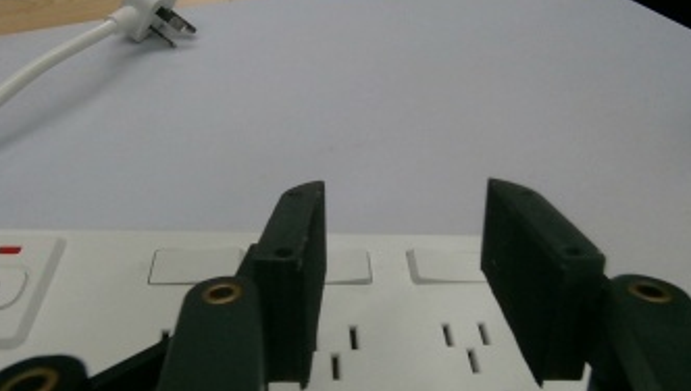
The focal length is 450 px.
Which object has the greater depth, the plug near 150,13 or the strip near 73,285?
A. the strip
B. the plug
B.
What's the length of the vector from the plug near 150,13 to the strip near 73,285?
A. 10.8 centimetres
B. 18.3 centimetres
B.
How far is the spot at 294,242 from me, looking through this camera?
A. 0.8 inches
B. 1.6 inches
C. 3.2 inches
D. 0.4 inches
C.
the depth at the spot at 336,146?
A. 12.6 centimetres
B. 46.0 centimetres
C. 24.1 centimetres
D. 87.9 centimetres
C.
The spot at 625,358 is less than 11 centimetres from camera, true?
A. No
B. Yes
B.
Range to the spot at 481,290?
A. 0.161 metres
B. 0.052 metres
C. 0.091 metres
A.
